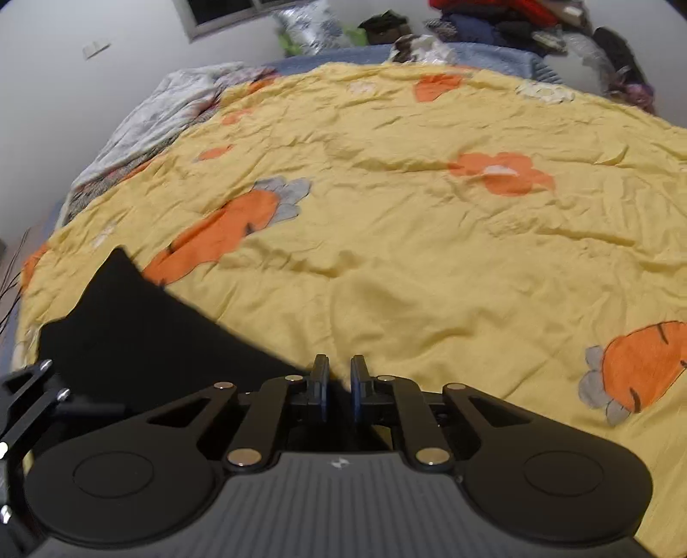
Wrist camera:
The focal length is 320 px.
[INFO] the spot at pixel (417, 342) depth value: 6in
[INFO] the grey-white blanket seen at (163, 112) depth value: 33in
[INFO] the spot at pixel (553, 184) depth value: 8in
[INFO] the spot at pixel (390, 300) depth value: 7in
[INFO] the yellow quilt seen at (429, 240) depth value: 8in
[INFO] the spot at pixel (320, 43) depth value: 67in
